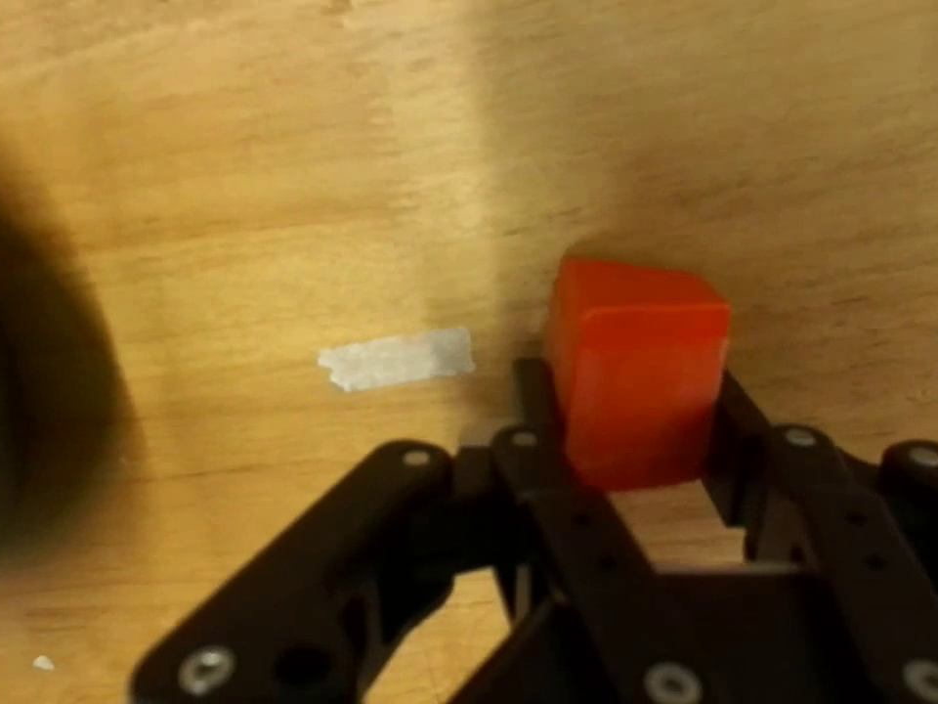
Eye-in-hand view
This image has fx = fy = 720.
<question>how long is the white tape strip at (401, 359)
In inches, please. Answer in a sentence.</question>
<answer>In real life, the white tape strip at (401, 359) is about 1.6 in long.</answer>
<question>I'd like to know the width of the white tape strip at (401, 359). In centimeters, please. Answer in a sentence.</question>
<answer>For the white tape strip at (401, 359), the width is 1.3 cm.</answer>
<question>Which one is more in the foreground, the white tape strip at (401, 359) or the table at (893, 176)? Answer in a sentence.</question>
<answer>Between the white tape strip at (401, 359) and the table at (893, 176), the one closer to the camera is the table.</answer>
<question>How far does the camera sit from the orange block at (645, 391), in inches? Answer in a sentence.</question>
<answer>From the lens, the orange block at (645, 391) is about 5.5 in away.</answer>
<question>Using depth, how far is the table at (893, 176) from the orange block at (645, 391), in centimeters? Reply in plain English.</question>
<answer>Straight-line distance, the table at (893, 176) to the orange block at (645, 391): 7.2 cm.</answer>
